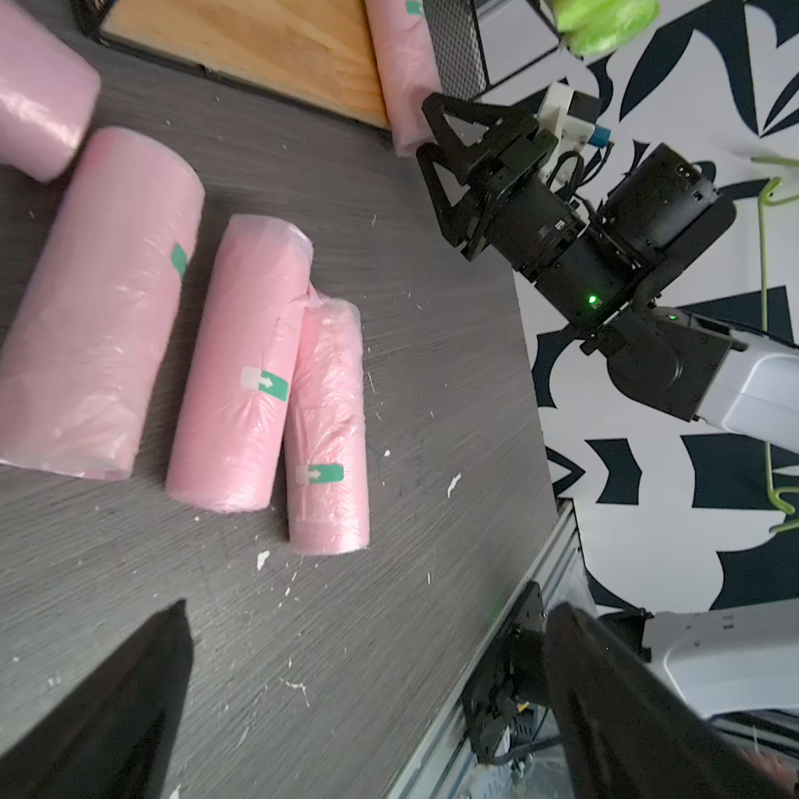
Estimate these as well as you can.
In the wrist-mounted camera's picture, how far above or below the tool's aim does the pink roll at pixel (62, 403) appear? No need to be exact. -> Up: 14 mm.
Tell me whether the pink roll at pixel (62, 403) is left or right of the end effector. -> Left.
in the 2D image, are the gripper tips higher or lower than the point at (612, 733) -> Higher.
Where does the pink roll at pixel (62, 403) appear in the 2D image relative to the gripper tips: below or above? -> Above.
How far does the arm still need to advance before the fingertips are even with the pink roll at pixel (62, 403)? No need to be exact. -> Approx. 70 mm.
